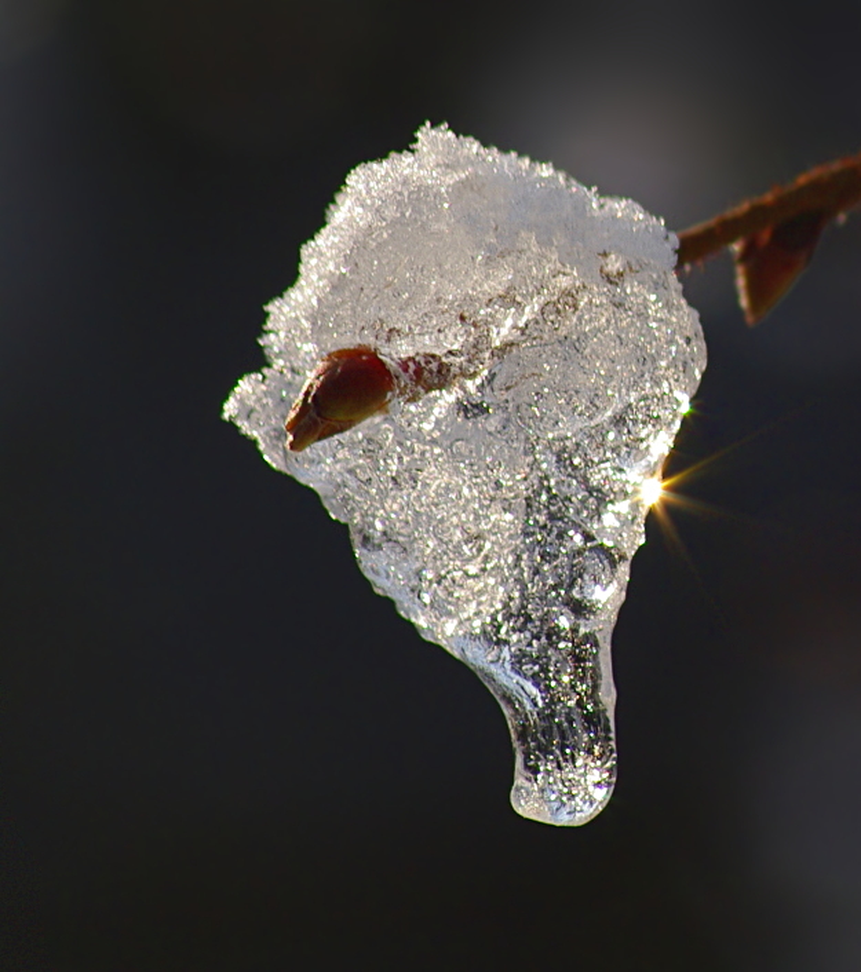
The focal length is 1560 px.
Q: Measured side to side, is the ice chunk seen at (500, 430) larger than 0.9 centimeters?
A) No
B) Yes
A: B
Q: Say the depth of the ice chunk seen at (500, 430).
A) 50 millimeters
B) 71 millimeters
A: B
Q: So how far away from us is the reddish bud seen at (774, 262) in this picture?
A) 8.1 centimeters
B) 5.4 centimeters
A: A
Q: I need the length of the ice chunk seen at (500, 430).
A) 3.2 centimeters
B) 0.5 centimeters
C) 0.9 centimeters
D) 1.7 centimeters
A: A
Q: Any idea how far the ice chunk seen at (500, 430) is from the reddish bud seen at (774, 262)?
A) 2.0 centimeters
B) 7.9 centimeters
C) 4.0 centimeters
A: A
